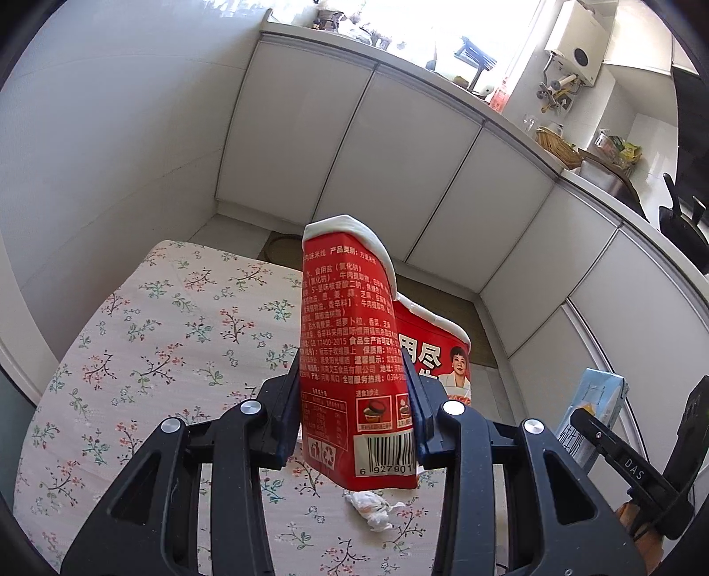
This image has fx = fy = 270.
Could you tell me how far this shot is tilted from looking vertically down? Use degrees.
About 51°
